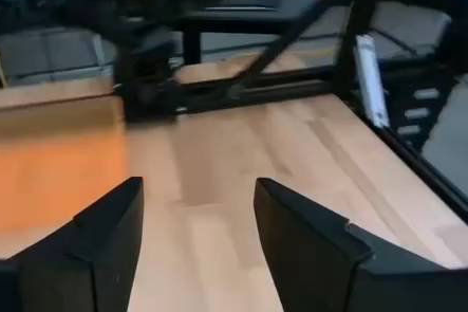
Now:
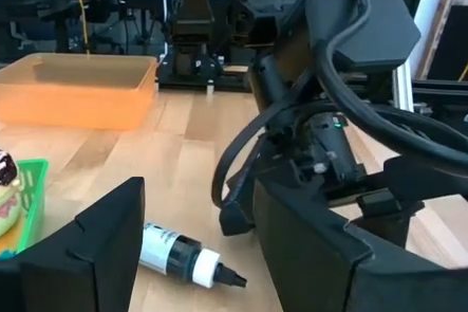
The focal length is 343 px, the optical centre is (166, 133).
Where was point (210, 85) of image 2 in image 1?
[182, 113]
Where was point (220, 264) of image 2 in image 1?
out of view
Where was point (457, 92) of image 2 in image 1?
[407, 71]
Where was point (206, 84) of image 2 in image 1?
[176, 112]
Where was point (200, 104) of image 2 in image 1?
[177, 140]
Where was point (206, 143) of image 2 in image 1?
[210, 205]
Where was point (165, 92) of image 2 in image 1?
[134, 129]
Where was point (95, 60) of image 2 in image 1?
[42, 112]
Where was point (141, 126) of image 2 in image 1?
hidden
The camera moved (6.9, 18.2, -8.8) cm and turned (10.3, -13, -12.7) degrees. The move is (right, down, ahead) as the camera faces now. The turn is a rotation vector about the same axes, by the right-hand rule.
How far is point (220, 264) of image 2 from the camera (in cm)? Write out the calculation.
In image 1: out of view, so can't triangulate
Depth ≈ 27.3 cm
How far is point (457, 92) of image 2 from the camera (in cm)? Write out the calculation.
In image 1: (407, 71)
Lens distortion: small
With the camera's turn undone = (407, 71) rotated by (-10.3, 13, 12.7) degrees = (550, 202)
Shift in y = 202 - 92 = 110 px
Pixels from centre = 202 - 133 = 69 px
Depth = (focal length × move down - pixels from centre × move ahead) / shift = (343 × 18.2 - 69 × (-8.8)) / 110 = (6242.6 - (-607.2)) / 110 = 6849.8 / 110 = 62.3 cm
